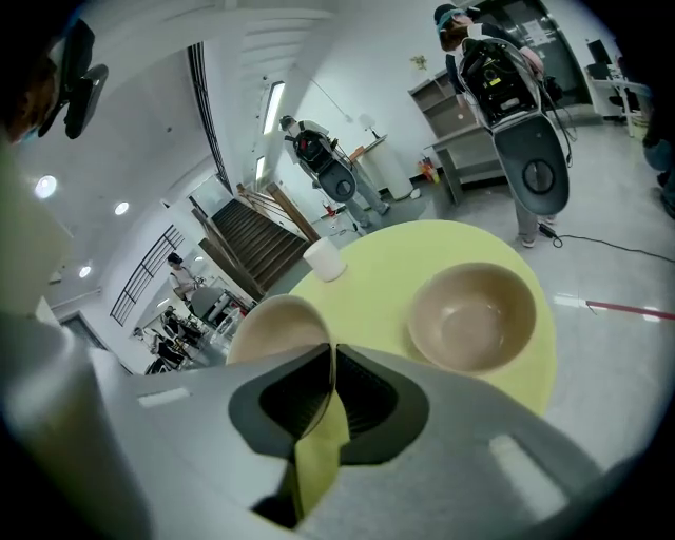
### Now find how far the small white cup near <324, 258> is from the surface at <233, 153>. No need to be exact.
3.7 m.

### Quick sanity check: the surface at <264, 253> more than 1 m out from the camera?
Yes.

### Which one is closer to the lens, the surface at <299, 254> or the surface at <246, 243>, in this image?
The surface at <299, 254>.

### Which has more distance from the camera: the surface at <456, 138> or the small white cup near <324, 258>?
The surface at <456, 138>.

